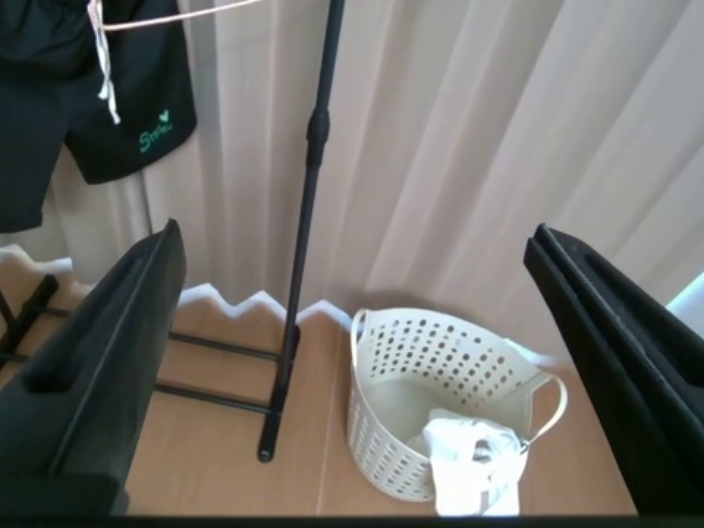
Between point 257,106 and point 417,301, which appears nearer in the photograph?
point 257,106

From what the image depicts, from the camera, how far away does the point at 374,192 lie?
1144 mm

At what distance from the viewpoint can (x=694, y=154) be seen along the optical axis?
38.44 inches

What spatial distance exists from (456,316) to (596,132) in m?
0.649

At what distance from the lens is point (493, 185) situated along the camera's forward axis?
106.6 centimetres

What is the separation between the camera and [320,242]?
1.280m

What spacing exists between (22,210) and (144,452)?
684mm

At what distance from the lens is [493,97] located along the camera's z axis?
0.921 meters

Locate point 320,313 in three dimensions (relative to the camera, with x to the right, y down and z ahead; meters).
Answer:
(-0.106, 0.160, 1.528)

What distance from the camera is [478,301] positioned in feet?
4.519

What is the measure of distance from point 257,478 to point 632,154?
3.616 feet

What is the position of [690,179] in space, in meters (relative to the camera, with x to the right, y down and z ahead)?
(0.705, -0.176, 1.023)

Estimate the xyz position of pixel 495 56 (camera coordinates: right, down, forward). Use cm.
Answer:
(25.5, -37.3, 86.2)

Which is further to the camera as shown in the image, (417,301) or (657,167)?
(417,301)

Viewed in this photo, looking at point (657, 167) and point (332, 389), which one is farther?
point (332, 389)

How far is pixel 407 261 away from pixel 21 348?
108.8cm

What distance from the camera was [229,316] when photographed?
145.6 cm

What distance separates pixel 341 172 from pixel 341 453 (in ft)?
2.342

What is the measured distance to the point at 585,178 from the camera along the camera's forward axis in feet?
3.413

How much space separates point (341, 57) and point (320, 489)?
3.200ft

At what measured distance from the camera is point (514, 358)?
1147mm
